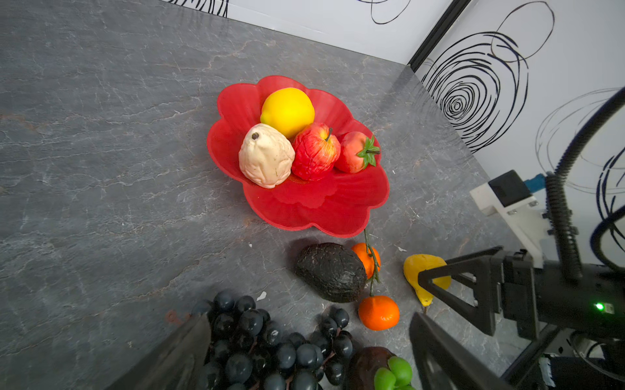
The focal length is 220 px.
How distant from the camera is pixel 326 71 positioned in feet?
1.67

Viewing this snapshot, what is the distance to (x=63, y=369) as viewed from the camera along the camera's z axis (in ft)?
0.53

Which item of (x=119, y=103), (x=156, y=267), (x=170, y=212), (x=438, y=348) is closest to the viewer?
(x=438, y=348)

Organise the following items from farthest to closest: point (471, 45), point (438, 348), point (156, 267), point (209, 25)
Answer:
1. point (471, 45)
2. point (209, 25)
3. point (156, 267)
4. point (438, 348)

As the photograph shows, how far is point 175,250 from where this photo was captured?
22.3 cm

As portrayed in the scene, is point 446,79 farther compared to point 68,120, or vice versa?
point 446,79

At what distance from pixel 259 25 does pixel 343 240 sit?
0.53 m

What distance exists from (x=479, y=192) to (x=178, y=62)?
1.498ft

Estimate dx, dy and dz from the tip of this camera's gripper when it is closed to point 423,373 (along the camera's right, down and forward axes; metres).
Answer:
(0.044, 0.012, -0.011)

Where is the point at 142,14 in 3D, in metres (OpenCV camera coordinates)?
(-0.283, -0.290, 0.367)

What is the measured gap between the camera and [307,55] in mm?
512

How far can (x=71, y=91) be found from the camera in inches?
10.23

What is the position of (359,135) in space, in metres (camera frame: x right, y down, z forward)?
(0.073, -0.087, 0.324)

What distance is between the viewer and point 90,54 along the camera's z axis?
29.3 cm

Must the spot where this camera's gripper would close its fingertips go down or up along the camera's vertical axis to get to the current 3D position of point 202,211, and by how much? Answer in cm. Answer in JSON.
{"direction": "up", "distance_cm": 3.7}

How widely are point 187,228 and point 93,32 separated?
1.038 ft

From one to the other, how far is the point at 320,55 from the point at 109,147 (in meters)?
0.47

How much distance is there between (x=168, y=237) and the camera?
226 mm

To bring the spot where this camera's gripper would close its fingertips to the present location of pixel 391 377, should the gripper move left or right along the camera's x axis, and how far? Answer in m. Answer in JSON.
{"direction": "right", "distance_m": 0.071}

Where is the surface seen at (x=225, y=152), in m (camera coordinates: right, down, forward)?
(-0.099, -0.050, 0.254)

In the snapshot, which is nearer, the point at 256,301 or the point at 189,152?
the point at 256,301

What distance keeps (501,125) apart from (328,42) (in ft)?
1.70

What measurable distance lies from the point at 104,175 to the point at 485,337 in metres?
0.53

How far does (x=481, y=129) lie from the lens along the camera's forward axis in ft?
2.07

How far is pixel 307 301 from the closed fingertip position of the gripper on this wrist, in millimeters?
165

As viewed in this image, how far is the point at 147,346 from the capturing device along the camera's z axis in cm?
18.2

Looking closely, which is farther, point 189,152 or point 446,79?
point 446,79
